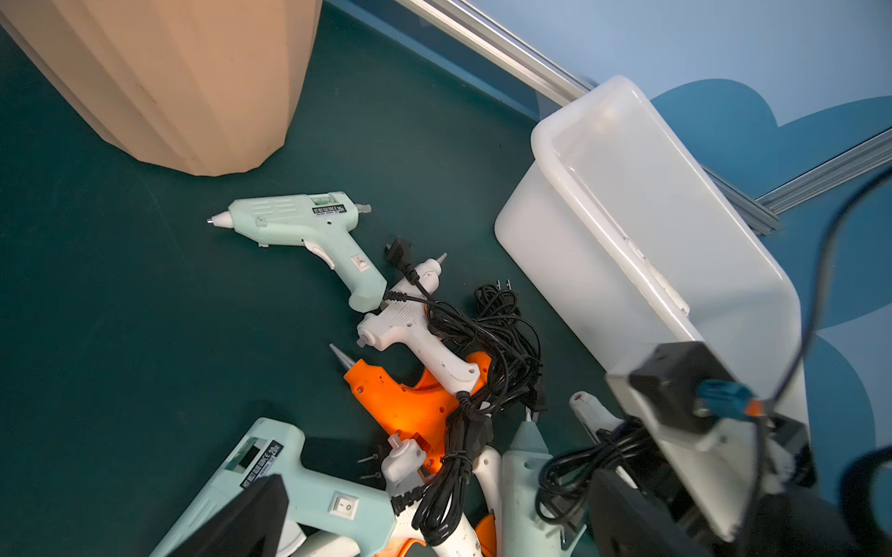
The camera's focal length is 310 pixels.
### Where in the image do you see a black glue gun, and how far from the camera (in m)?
There isn't a black glue gun in this view.

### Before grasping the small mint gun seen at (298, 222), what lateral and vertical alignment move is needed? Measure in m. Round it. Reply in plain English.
0.11 m to the left and 0.03 m up to line up with the small mint gun seen at (298, 222).

